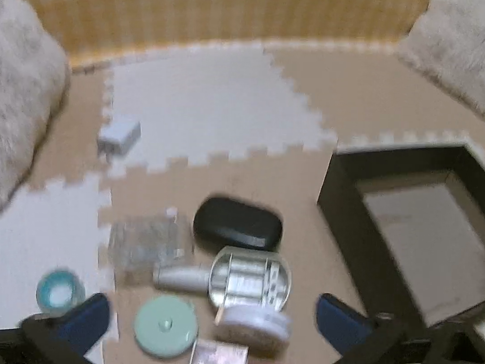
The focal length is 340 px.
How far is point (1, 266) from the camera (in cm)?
28.4
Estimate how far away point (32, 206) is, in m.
0.332
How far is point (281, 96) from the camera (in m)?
0.468
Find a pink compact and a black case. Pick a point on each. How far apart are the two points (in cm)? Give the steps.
Pink compact: pixel (217, 363), depth ≈ 22.0 cm
Black case: pixel (237, 225), depth ≈ 28.6 cm
Difference across the image ≈ 9.7 cm
Depth difference = 28.6 - 22.0 = 6.6 cm
Total distance = sqrt(difference across the image^2 + depth difference^2) = sqrt(9.7^2 + 6.6^2) = 11.7 cm
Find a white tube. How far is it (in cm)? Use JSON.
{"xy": [180, 277], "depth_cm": 26.7}
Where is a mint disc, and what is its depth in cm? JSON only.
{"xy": [164, 326], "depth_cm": 24.6}
